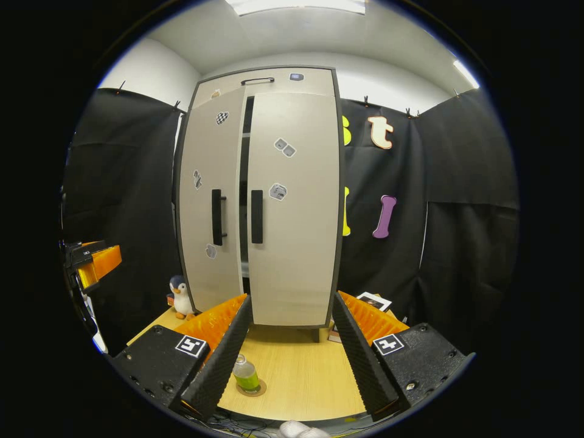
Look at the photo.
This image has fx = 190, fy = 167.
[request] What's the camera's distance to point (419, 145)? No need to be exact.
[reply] 100 cm
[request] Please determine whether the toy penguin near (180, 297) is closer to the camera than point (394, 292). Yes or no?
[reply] yes
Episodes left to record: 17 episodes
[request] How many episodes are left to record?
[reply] There are 17 episodes left to record.
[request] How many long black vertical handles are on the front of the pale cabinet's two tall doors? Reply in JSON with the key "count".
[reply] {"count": 2}
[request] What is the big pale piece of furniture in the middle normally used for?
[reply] It is a cabinet, normally used for storing things behind closed doors.
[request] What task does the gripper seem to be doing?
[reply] It seems to be approaching the cabinet, probably to open or close its doors.
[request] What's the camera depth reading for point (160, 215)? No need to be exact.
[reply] 97 cm
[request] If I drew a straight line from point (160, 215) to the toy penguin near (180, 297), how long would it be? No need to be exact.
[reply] 65 cm
